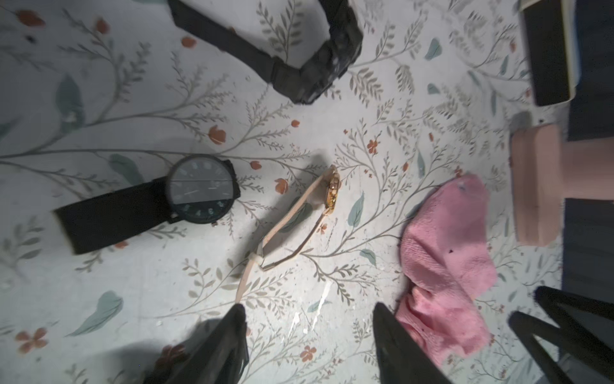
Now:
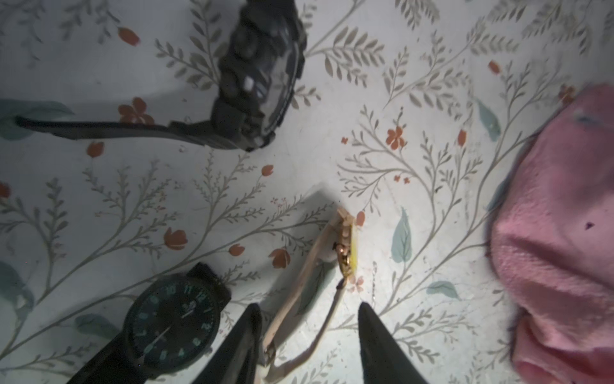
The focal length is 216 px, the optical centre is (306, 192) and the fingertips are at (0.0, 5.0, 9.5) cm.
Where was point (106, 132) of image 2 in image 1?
[208, 32]
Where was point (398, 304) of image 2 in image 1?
[341, 254]
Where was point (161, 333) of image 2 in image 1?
[191, 191]
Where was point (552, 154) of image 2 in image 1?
[444, 200]
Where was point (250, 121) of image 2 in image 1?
[321, 81]
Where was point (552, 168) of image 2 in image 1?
[442, 207]
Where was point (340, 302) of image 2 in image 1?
[311, 236]
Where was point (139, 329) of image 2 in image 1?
[177, 179]
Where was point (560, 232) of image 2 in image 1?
[437, 242]
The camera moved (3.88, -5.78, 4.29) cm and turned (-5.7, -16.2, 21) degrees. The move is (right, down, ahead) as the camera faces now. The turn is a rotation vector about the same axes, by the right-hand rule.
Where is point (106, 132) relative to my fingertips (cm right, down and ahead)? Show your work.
In image 1: (208, 32)
Lens distortion: small
Without the rotation = (208, 32) rotated by (5.7, 16.2, -21) degrees = (219, 52)
Parallax in x = 219 − 106 = 113 px
Pixels from centre = 219 − 306 = -87 px
Depth = (focal length × move right − pixels from centre × move ahead) / parallax = (216 × 3.88 − (-87) × 4.29) / 113 = (838.08 − (-373.23)) / 113 = 1211.31 / 113 = 10.7 cm
Right of the camera ≈ -10.0 cm
Down from the camera ≈ -2.8 cm
Offset = (right, down, depth) − fingertips = (-10.0, -2.8, 10.7) − (0.0, 5.0, 9.5) = (-10.0, -7.8, 1.2) cm
Is that point where the fingertips would close? no
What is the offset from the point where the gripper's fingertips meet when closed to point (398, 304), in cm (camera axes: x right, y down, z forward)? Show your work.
In image 1: (341, 254)
Lens distortion: small
Without the rotation = (341, 254) rotated by (5.7, 16.2, -21) degrees = (424, 207)
Parallax in y = 207 − 304 = -97 px
Pixels from centre = 207 − 192 = 15 px
Depth = (focal length × move down − pixels from centre × move ahead) / parallax = (216 × (-5.78) − 15 × 4.29) / (-97) = (-1248.48 − 64.35) / (-97) = -1312.83 / (-97) = 13.5 cm
Right of the camera ≈ 5.8 cm
Down from the camera ≈ 6.6 cm
Offset = (right, down, depth) − fingertips = (5.8, 6.6, 13.5) − (0.0, 5.0, 9.5) = (5.8, 1.6, 4.0) cm
Is that point where the fingertips would close? no
